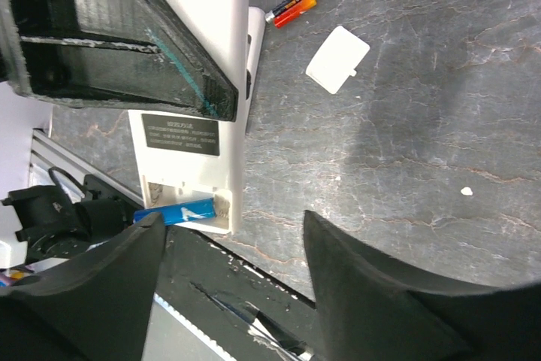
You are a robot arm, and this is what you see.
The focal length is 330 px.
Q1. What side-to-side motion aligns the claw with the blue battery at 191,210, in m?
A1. left 0.021 meters

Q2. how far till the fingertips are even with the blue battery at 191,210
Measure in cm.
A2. 1.4 centimeters

